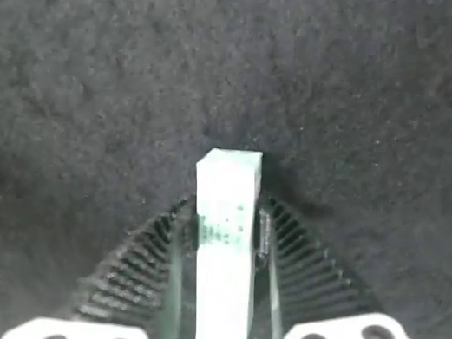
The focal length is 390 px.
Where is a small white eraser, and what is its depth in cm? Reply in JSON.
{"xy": [226, 244], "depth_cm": 12.3}
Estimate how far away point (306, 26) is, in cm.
11.2
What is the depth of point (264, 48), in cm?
11.5
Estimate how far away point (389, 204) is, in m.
0.124
